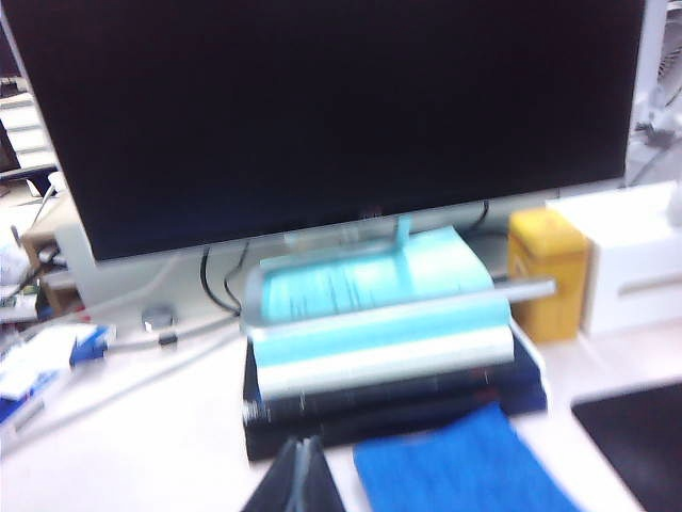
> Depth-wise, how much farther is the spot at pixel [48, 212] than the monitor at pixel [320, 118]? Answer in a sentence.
From the camera, the spot at pixel [48, 212] is more distant than the monitor at pixel [320, 118] by 0.321 m.
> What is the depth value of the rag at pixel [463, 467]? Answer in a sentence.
The depth at the rag at pixel [463, 467] is 0.423 m.
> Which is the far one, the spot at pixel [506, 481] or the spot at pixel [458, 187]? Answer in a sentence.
Out of the spot at pixel [506, 481] and the spot at pixel [458, 187], the one further from the camera is the spot at pixel [458, 187].
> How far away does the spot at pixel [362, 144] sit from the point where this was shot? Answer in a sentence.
The distance between the lens and the spot at pixel [362, 144] is 0.454 m.
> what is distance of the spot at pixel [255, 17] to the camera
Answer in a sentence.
The depth at the spot at pixel [255, 17] is 0.395 m.
